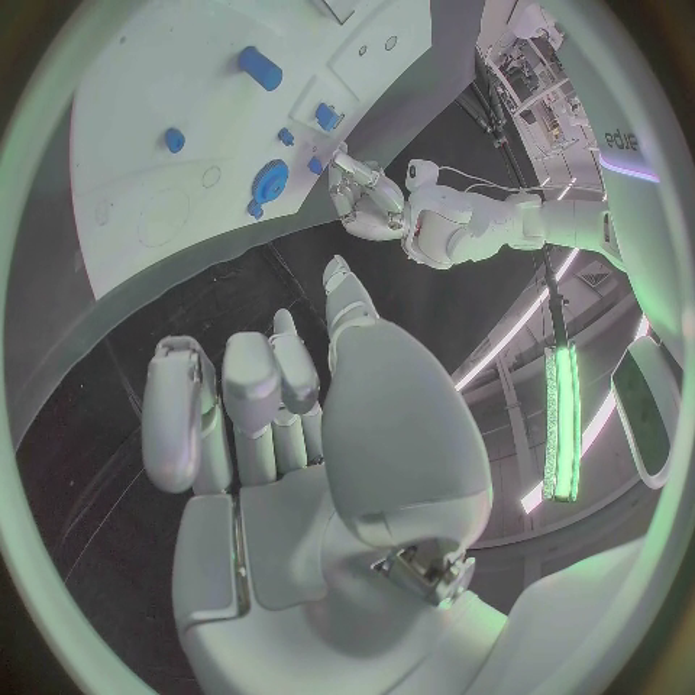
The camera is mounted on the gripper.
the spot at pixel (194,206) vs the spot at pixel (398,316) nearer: The spot at pixel (194,206).
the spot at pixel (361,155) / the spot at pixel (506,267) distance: 46 inches.
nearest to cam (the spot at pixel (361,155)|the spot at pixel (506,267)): The spot at pixel (361,155).
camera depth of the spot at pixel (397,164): 23 inches.
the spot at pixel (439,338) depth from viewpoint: 45 inches.
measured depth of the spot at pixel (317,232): 37 inches.
